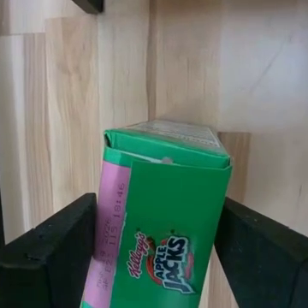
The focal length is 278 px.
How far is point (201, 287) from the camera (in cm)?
8.8
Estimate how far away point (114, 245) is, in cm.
9.0
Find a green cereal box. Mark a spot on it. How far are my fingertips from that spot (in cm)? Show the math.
Where the fingertips would meet: at (154, 205), depth ≈ 11.0 cm
Green cereal box: at (164, 213), depth ≈ 8.6 cm
Forward = object depth - fingertip depth = 8.6 - 11.0 = -2.4 cm
Right of the fingertips ≈ 0.1 cm
Down from the fingertips ≈ -0.2 cm
Distance = √(forward² + right² + down²) = √((-2.4)² + 0.1² + (-0.2)²) = 2.4 cm
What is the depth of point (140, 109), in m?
0.205
